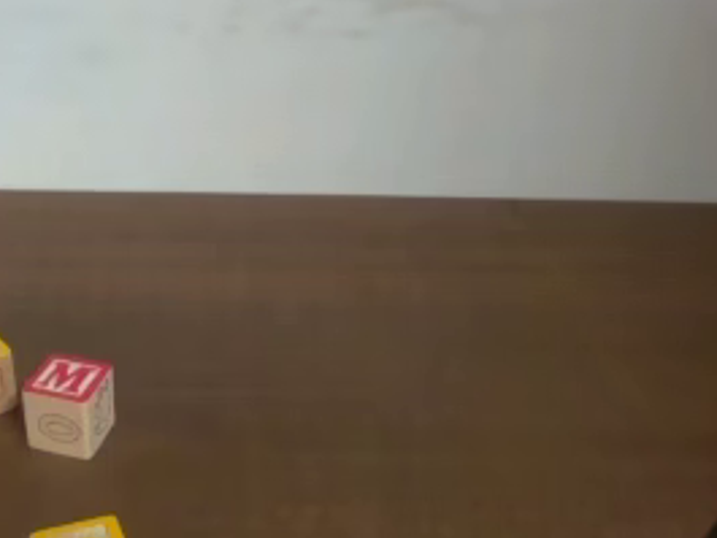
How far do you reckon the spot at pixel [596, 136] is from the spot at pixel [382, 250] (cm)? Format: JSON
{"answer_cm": 17.8}
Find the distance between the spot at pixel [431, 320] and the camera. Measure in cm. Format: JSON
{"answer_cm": 49.2}
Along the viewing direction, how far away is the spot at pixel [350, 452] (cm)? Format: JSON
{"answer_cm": 38.4}
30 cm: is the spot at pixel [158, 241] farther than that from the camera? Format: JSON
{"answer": true}
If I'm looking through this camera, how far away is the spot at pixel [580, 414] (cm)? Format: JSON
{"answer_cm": 42.7}
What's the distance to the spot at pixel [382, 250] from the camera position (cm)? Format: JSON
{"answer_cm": 56.2}
